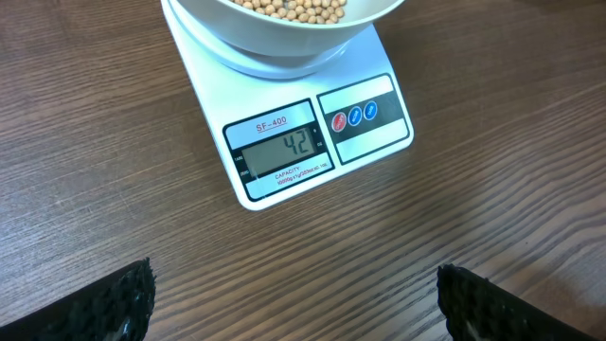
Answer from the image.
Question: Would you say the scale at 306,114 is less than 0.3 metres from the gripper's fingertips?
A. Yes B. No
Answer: A. Yes

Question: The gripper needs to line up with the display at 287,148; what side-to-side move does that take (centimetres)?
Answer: 1.2 centimetres to the left.

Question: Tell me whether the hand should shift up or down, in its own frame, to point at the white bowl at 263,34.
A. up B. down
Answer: A. up

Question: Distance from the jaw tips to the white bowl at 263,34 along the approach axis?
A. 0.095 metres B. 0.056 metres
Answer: A. 0.095 metres

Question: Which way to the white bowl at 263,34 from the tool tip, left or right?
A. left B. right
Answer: A. left

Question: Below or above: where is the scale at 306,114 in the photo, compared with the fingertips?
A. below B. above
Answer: B. above

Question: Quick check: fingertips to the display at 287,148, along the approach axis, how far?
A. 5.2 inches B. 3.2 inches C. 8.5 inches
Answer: A. 5.2 inches

